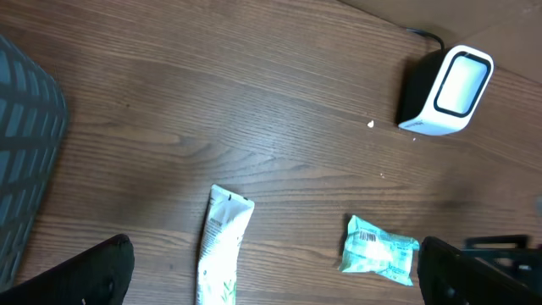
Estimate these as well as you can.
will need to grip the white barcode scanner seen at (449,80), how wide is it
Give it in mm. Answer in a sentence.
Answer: I'd say 101 millimetres.
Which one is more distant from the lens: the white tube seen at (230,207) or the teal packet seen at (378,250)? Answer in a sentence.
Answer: The teal packet is the farther one.
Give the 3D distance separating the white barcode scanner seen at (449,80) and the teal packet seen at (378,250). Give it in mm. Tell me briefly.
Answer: 265 millimetres or so.
